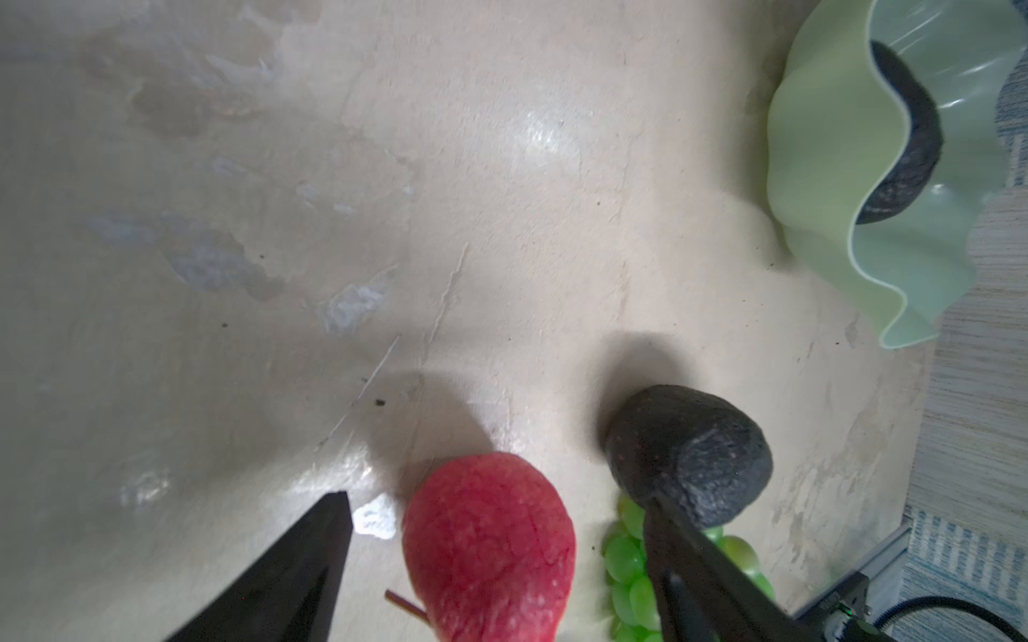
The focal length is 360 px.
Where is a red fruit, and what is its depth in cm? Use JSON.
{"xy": [487, 522], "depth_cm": 10.2}
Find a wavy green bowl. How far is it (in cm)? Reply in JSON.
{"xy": [897, 264], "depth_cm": 25.0}
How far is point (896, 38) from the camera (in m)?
0.236
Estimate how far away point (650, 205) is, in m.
0.179
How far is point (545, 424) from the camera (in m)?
0.162
